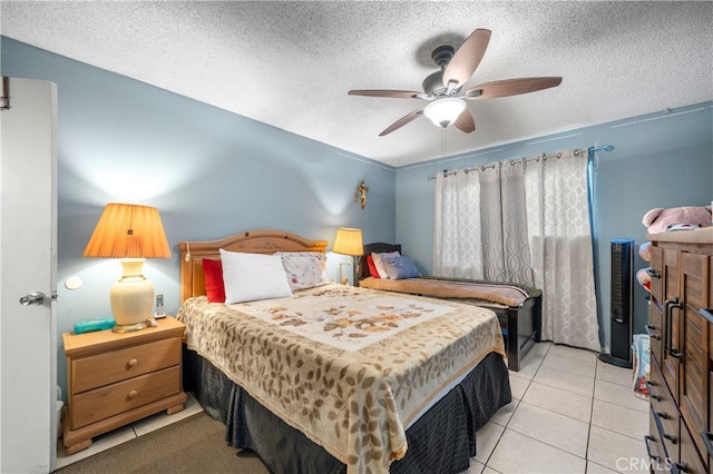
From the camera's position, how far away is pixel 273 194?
3.09 meters

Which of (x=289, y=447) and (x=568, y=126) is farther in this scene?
(x=568, y=126)

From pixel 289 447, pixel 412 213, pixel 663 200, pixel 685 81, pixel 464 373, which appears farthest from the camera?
pixel 412 213

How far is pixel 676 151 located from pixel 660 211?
0.68m

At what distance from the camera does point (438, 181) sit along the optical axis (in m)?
4.16

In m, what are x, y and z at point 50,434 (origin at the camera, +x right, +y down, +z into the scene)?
(-1.58, 1.02, 1.45)

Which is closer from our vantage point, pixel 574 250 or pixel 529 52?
pixel 529 52

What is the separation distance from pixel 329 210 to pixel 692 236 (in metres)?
3.21

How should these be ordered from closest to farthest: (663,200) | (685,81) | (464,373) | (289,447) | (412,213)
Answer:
(289,447) → (464,373) → (685,81) → (663,200) → (412,213)

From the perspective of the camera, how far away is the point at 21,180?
1.43 metres

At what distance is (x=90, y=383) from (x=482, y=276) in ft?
12.6

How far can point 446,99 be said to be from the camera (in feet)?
5.76

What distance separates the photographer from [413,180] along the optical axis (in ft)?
15.1

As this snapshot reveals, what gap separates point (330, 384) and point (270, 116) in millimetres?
2583

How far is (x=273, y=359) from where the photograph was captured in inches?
55.0

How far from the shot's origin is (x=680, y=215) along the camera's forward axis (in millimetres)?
2346

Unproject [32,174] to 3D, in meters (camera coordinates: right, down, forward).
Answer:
(-1.66, -0.32, 1.44)

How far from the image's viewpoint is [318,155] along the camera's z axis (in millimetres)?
3527

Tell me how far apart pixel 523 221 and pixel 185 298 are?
3.68 meters

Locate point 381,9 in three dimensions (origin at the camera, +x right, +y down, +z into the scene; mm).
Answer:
(134, -1220, 1505)

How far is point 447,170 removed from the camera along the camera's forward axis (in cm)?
416

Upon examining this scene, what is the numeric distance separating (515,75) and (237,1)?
1.88 m

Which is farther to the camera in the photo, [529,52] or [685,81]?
[685,81]
